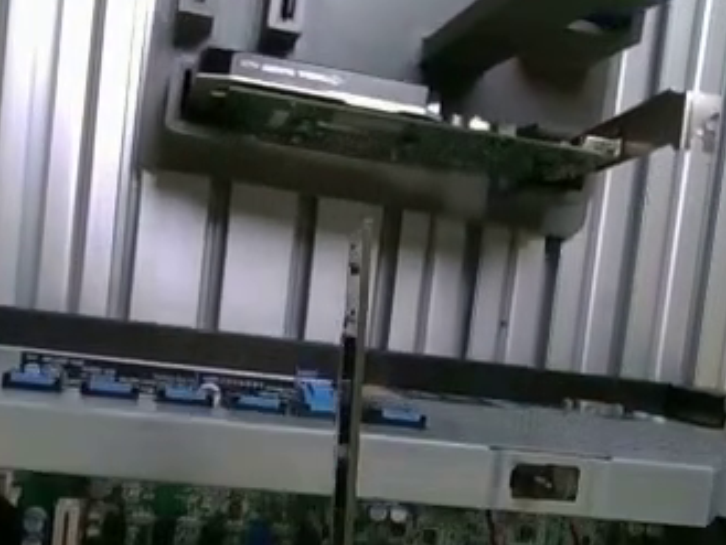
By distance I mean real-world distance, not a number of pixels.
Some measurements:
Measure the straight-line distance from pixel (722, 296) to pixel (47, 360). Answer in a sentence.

In the real scene, pixel (722, 296) and pixel (47, 360) are separated by 32.5 centimetres, point to point.

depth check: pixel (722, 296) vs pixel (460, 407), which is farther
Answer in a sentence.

Between pixel (722, 296) and pixel (460, 407), the object deeper in the scene is pixel (722, 296).

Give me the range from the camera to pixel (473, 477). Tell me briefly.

The photo places pixel (473, 477) at a depth of 23.0 centimetres.

